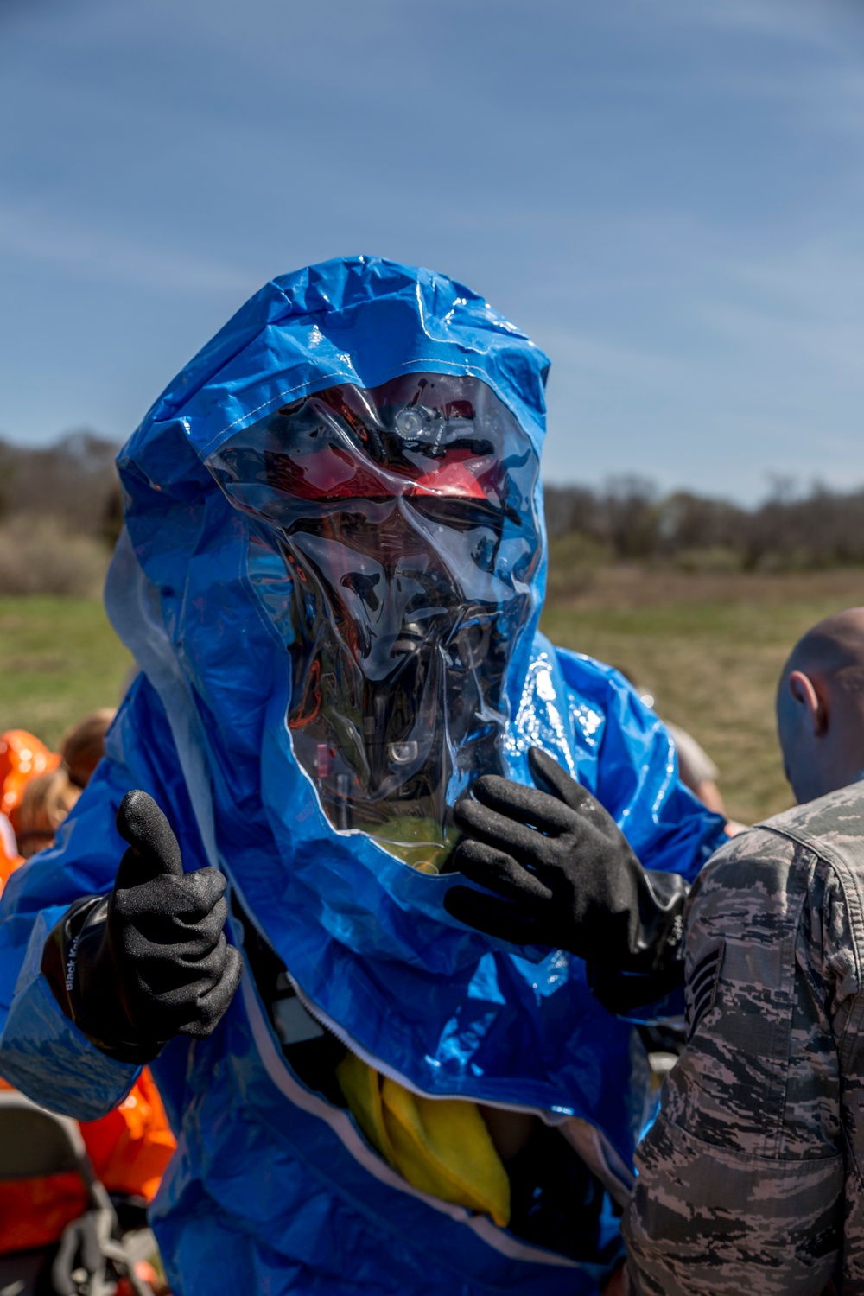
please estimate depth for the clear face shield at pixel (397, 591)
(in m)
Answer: 0.983 meters
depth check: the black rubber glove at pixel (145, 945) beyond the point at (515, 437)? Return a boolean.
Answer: false
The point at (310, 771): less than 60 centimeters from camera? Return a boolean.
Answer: false
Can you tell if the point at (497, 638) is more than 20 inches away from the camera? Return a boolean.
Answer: true
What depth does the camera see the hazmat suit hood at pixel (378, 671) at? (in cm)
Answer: 99.1 centimeters
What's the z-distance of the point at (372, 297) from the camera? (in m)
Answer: 0.976 meters
